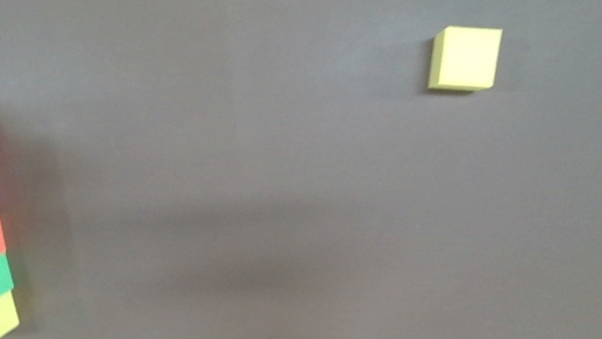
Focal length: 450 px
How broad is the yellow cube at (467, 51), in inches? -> 2.8 in
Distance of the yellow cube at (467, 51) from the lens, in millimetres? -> 507 mm
